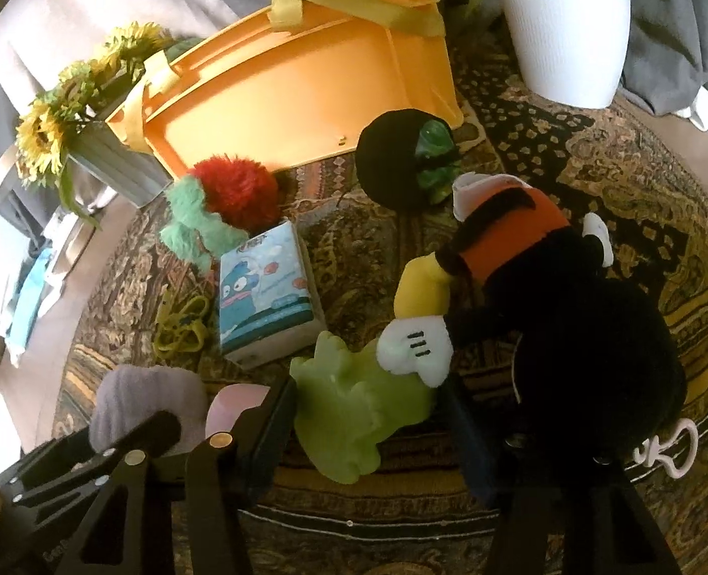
In this picture, how far from the camera is the soft green toy at x=358, y=405? Answer in millimetres. Number only.
96
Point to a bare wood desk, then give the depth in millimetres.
Not in frame
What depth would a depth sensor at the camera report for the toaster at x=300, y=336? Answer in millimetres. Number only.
Can't see any toaster
